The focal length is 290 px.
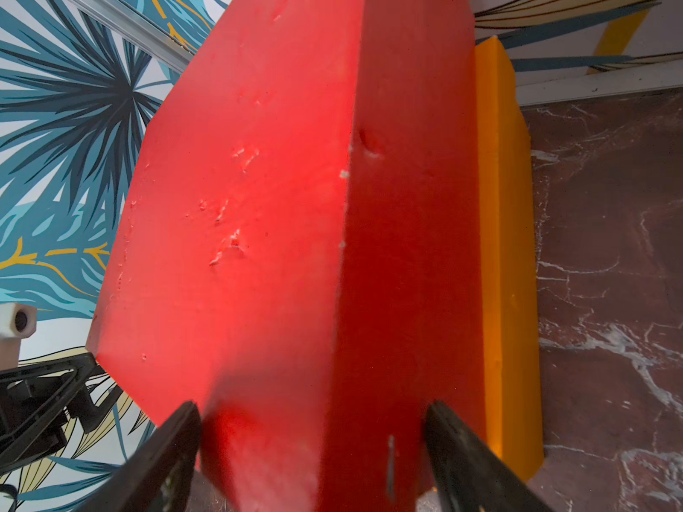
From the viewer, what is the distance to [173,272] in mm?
147

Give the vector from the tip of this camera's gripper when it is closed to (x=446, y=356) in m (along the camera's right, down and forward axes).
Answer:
(0.049, -0.014, 0.019)

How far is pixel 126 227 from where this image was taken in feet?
0.840

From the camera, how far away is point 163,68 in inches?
18.23

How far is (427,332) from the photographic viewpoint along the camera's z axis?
10.3 centimetres

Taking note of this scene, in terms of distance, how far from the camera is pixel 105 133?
42.6 cm

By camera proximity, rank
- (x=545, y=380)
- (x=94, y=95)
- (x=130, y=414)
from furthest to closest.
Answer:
(x=130, y=414) > (x=94, y=95) > (x=545, y=380)

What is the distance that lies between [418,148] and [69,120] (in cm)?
54.9

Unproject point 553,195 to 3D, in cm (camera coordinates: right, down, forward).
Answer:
(17.4, -4.7, 26.0)

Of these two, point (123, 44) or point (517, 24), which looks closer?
point (517, 24)

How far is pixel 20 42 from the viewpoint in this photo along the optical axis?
13.42 inches

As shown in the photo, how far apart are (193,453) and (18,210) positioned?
528 millimetres

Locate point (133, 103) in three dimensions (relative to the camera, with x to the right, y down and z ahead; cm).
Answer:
(-35.1, -23.9, 44.4)

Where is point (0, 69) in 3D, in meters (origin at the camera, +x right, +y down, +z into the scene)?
(-0.458, -0.234, 0.333)

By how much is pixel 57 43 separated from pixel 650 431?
0.730 metres

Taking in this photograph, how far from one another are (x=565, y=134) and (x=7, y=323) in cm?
52.7

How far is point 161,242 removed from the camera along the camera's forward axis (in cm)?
17.3

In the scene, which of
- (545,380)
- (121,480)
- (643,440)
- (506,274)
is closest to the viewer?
(121,480)

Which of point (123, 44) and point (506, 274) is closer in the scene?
point (506, 274)

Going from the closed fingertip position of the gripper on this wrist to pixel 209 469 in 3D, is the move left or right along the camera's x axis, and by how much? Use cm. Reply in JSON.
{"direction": "left", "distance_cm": 3.2}

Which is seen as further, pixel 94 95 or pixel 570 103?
pixel 94 95

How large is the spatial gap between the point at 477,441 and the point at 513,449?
4.07 inches

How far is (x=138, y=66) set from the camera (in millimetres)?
438

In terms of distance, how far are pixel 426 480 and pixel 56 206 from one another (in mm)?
578

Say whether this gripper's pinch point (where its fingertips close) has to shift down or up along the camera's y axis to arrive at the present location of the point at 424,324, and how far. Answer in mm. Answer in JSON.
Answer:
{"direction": "up", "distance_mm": 28}

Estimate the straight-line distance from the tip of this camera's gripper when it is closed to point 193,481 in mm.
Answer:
466

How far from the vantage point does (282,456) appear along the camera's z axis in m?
0.070
